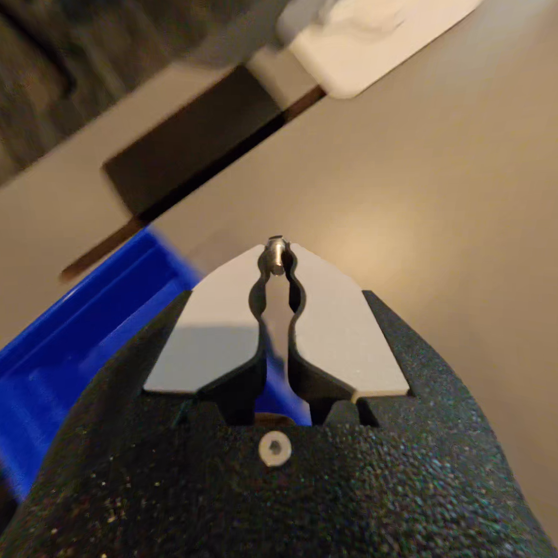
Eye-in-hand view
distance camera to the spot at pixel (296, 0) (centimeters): 35
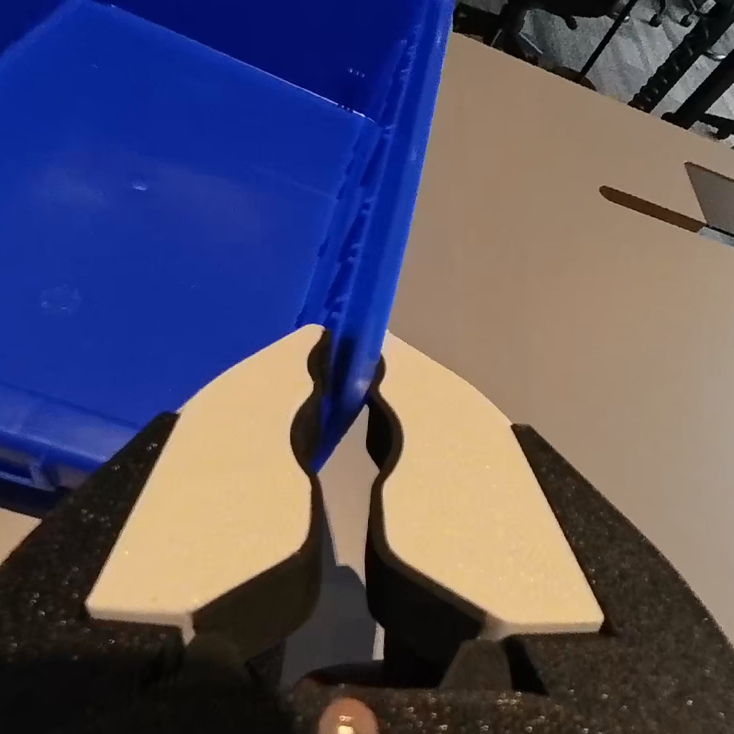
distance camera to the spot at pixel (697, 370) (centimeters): 37
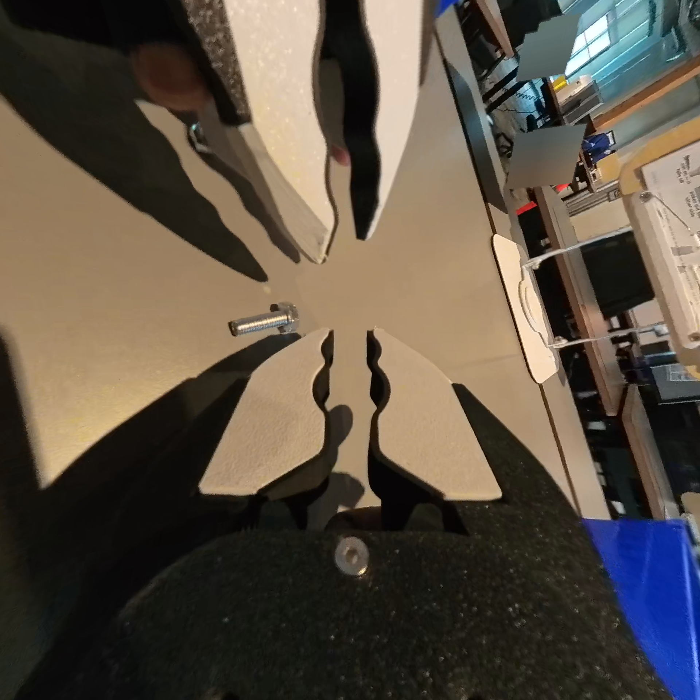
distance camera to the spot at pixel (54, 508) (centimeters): 9
